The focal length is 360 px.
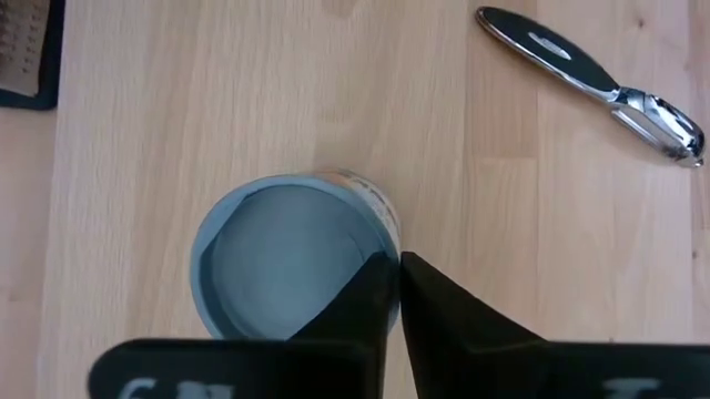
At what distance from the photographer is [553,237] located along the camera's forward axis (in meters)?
0.216

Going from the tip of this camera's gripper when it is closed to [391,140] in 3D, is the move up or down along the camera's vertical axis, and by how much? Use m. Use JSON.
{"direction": "up", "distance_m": 0.049}

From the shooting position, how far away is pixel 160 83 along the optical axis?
17.2cm

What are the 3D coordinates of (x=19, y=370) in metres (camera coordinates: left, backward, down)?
(0.198, -0.209, 0.098)

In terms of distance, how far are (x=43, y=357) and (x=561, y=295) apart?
0.897 ft

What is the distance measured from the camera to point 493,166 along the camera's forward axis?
0.712 ft

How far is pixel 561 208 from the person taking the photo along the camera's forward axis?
21.6 cm

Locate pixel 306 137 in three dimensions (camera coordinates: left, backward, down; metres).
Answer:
(0.025, -0.172, -0.031)

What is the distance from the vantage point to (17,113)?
0.215 metres

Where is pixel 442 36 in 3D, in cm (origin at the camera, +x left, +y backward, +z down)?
(-4.1, -17.5, -8.2)

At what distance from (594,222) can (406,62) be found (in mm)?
150

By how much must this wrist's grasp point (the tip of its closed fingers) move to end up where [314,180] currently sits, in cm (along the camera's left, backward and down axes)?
(2.4, -0.2, -2.6)

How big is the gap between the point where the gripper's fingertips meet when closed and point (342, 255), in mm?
16

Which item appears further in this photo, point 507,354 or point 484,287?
point 484,287

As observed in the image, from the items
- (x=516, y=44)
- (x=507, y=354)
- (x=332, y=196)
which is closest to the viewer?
(x=507, y=354)

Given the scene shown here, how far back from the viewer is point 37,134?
0.705 ft

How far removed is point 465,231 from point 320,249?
125mm

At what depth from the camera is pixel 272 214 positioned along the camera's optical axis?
116mm

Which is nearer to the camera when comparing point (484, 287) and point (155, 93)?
point (155, 93)

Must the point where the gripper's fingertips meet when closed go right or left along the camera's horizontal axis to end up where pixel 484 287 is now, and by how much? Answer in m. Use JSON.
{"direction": "right", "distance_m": 0.065}

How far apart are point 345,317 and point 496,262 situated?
0.172m

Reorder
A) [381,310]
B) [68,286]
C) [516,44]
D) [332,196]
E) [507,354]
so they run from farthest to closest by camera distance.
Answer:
1. [516,44]
2. [68,286]
3. [332,196]
4. [381,310]
5. [507,354]

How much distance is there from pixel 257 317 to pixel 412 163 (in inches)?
3.86

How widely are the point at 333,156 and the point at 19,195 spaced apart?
197mm

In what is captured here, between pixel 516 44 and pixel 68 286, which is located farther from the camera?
pixel 516 44

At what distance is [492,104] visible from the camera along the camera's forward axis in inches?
8.61

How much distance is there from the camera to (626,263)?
0.216 meters
